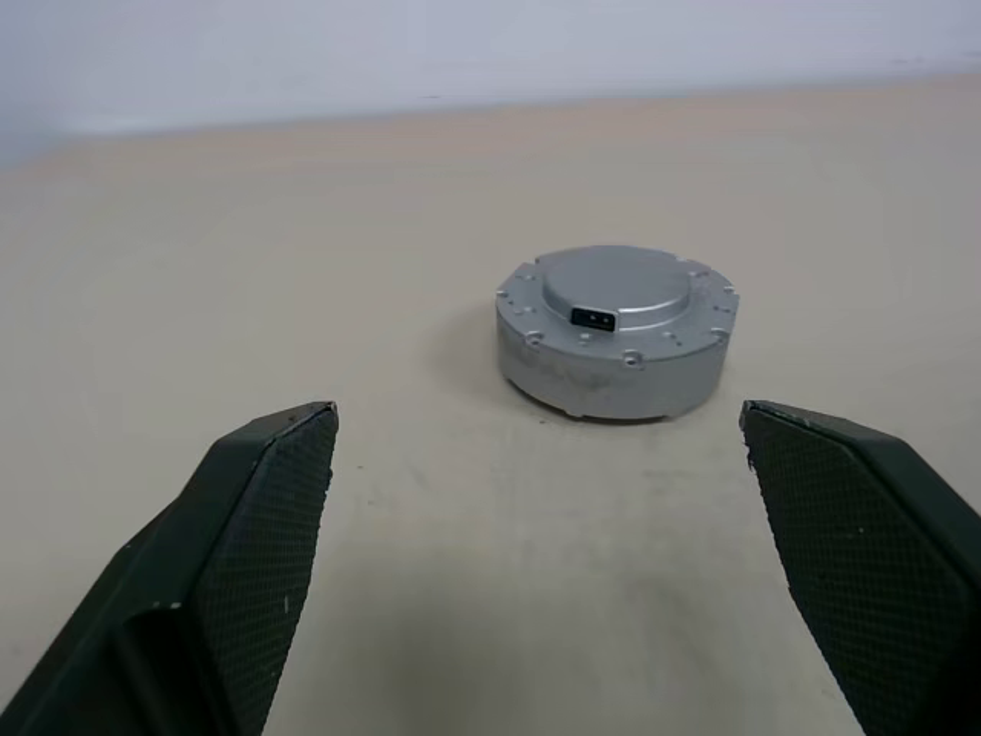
The real width of the round grey motor housing is roughly 3.1 inches.
